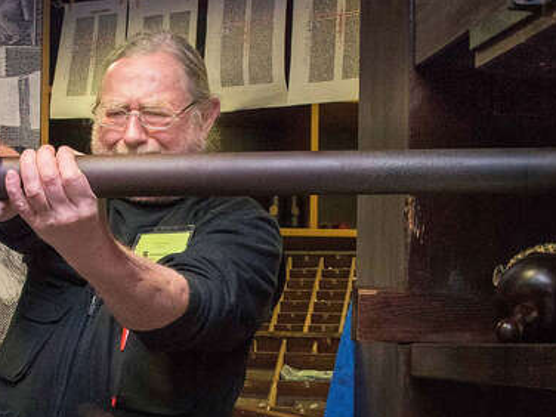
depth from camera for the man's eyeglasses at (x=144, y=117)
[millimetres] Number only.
2619
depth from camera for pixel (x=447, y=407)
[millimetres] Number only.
1965
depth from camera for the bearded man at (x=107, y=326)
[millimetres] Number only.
2510
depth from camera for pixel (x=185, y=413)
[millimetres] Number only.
2454
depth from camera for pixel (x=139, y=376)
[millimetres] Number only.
2421
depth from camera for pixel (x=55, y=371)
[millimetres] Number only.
2532
